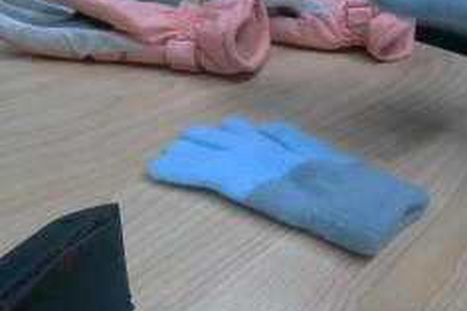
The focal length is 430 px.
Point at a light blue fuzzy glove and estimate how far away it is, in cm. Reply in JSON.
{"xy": [268, 165], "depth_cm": 21.8}
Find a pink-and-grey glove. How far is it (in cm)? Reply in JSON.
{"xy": [319, 20], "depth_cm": 38.2}
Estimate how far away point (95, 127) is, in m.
0.254
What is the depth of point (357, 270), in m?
0.182
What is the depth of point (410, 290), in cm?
17.5
